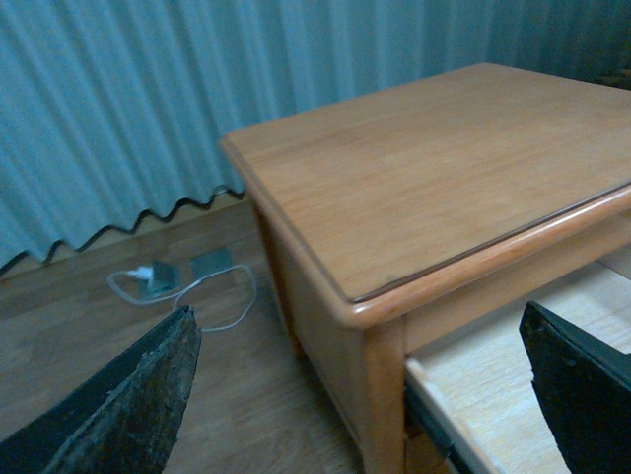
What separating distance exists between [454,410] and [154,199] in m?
1.322

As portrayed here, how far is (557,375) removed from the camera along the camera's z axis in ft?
0.276

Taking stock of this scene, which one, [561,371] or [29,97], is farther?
[29,97]

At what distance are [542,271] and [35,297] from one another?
1.367 meters

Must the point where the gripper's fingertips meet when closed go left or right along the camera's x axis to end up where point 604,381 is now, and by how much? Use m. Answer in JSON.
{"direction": "right", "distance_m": 0.045}

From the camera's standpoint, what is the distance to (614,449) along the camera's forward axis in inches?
2.78

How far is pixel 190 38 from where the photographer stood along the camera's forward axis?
3.906 ft

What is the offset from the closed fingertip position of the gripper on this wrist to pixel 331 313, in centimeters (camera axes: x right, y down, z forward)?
(0.3, 2.9, 17.9)

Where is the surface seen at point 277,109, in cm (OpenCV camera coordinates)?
(-13.6, -48.0, 141.3)

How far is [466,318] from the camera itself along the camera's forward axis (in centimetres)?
35.2

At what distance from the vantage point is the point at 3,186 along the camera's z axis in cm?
119.2

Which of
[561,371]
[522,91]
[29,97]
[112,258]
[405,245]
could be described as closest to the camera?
[561,371]

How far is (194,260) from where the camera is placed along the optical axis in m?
1.253

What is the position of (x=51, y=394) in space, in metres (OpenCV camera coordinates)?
(-0.606, 0.348, 0.896)

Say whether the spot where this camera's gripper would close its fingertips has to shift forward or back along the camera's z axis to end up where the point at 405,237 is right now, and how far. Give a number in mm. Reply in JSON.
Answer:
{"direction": "forward", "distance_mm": 218}

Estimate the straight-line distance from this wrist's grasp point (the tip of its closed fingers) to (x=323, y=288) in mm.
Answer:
191

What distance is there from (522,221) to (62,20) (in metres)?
1.248

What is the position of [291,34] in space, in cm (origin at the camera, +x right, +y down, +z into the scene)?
(-7.9, -68.2, 128.0)

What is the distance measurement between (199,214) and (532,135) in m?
1.252

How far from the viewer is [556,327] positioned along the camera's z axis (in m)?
0.087

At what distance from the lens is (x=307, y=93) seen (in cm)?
140.8

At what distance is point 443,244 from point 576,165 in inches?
7.46

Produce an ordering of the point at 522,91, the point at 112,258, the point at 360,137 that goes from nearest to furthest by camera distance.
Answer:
the point at 360,137
the point at 522,91
the point at 112,258

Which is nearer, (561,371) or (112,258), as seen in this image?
(561,371)

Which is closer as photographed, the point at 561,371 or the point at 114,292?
the point at 561,371

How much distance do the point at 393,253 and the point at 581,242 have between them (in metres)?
0.201

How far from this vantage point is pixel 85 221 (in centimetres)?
135.5
